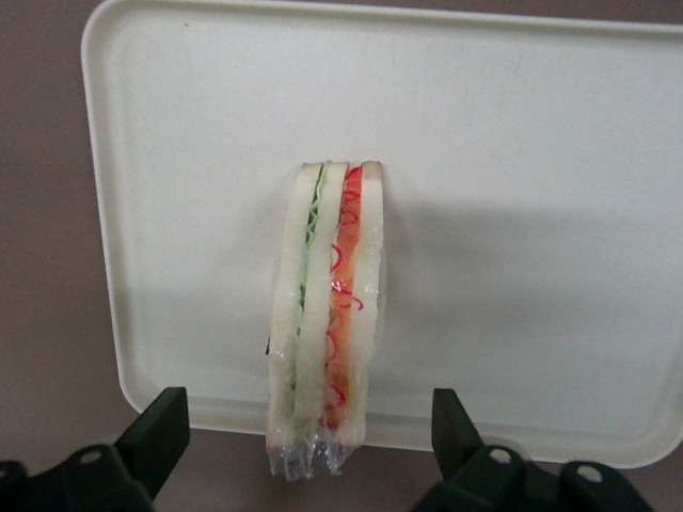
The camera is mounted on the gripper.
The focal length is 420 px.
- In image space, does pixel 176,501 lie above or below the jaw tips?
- below
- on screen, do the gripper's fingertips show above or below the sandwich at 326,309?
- below
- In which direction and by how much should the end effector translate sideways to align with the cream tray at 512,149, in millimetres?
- right 107 millimetres
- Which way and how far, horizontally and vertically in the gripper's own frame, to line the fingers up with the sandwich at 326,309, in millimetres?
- right 4 millimetres and up 26 millimetres
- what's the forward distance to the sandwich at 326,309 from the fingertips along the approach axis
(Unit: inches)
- 1.1 inches
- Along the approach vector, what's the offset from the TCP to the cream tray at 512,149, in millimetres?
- 85 millimetres
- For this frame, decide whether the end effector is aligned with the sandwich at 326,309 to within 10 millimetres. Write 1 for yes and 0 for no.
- 0
